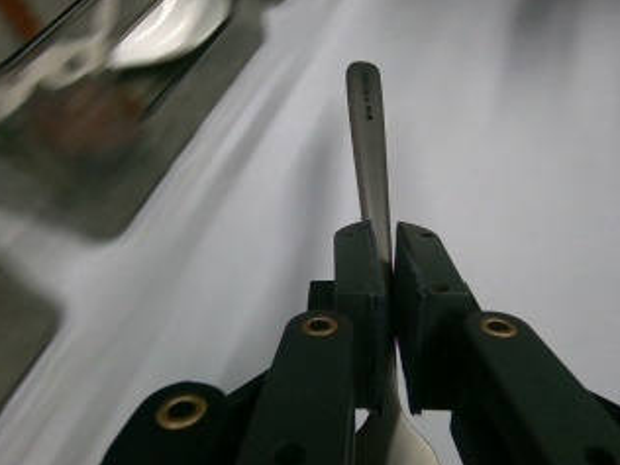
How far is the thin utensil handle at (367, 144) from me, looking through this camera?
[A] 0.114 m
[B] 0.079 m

[A]

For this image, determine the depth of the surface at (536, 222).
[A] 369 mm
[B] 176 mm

[B]

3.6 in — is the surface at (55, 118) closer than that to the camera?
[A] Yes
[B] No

[B]

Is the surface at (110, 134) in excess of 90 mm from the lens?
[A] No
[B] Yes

[B]

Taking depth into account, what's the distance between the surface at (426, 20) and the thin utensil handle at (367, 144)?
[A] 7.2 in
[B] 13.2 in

[A]

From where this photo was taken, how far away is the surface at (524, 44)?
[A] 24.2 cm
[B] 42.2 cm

[A]

